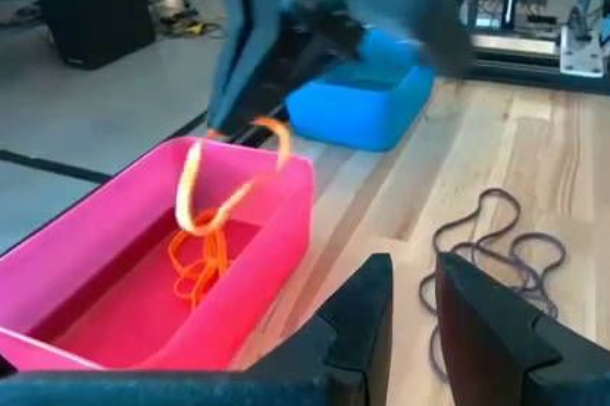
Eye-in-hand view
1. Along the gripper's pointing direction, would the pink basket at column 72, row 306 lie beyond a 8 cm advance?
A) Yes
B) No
A
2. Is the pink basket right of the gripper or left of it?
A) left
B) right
A
